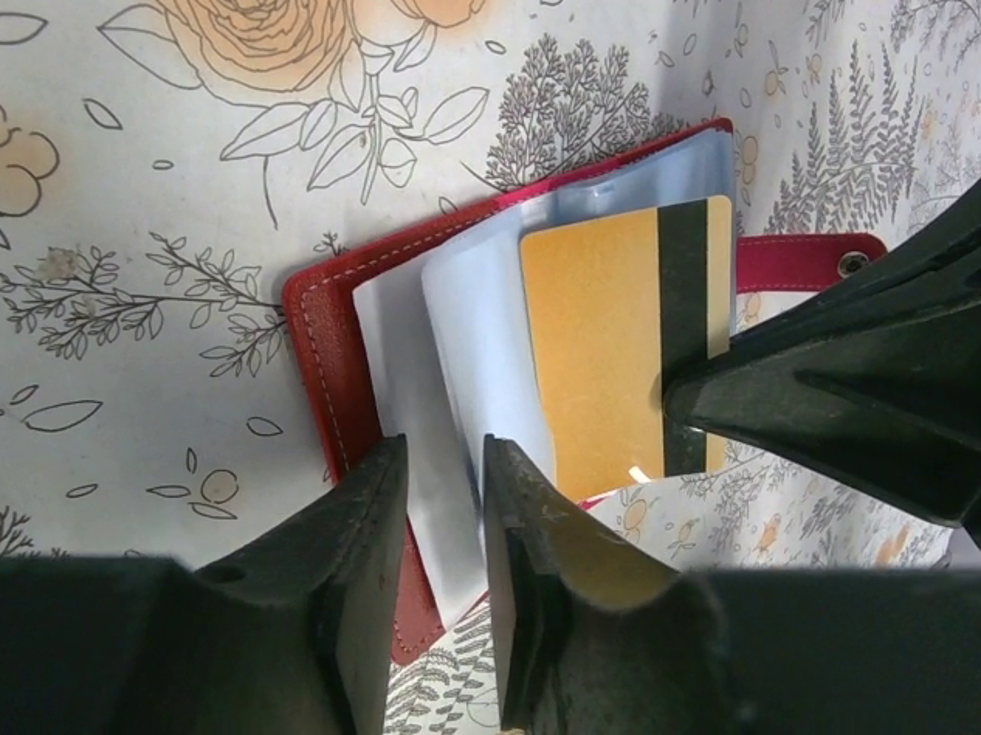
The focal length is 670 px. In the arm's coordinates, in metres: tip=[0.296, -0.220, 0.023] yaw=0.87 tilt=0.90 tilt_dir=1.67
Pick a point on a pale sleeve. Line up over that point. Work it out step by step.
Pale sleeve: at (417, 380)
Where the gripper would land: (411, 436)
Gap right in the picture ≈ -0.001 m
Gap up in the picture ≈ 0.015 m
Picture right, in the arm's axes = (cos(yaw), sin(yaw)) = (cos(0.87), sin(0.87)) = (0.645, 0.764)
Picture up, in the arm's axes = (-sin(yaw), cos(yaw)) = (-0.764, 0.645)
Move = gap right × picture right + gap up × picture up = -0.001 × (0.645, 0.764) + 0.015 × (-0.764, 0.645) = (-0.012, 0.009) m
Goal = tip + move = (0.296, -0.220) + (-0.012, 0.009) = (0.284, -0.211) m
Distance to move = √((-0.012)² + 0.009²) = 0.015 m
Already lined up (within 0.02 m)? 0.015 < 0.02, so yes
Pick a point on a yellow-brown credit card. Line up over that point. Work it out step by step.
Yellow-brown credit card: at (594, 348)
Where the gripper would land: (411, 436)
Gap right in the picture ≈ 0.052 m
Gap up in the picture ≈ 0.016 m
Picture right, in the arm's axes = (cos(yaw), sin(yaw)) = (cos(0.87), sin(0.87)) = (0.645, 0.764)
Picture up, in the arm's axes = (-sin(yaw), cos(yaw)) = (-0.764, 0.645)
Move = gap right × picture right + gap up × picture up = 0.052 × (0.645, 0.764) + 0.016 × (-0.764, 0.645) = (0.021, 0.050) m
Goal = tip + move = (0.296, -0.220) + (0.021, 0.050) = (0.317, -0.170) m
Distance to move = √(0.021² + 0.050²) = 0.054 m
Already lined up (within 0.02 m)? 0.054 ≥ 0.02, so no
